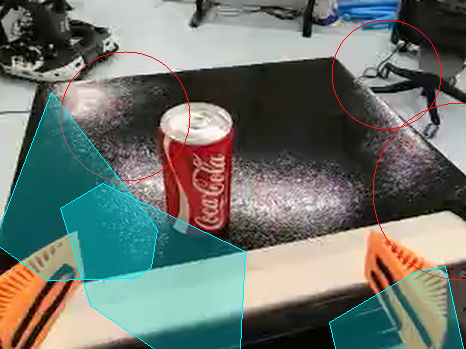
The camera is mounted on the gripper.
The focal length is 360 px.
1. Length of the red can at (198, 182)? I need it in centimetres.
11.3 cm
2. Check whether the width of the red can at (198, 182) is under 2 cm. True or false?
false
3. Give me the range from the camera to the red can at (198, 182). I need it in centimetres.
27.7 cm
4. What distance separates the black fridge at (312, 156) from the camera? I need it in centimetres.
41.0 cm
